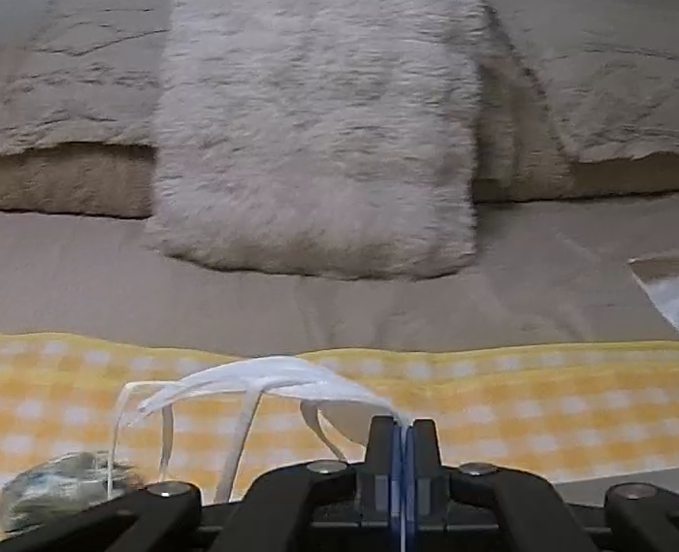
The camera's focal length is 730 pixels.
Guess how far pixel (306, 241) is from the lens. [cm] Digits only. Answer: 73.2
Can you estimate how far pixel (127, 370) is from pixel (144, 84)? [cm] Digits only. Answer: 38.5
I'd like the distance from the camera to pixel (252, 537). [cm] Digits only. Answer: 8.4
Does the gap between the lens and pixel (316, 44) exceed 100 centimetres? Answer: No
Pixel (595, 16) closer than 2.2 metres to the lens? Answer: Yes
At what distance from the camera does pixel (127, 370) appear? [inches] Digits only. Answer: 22.8
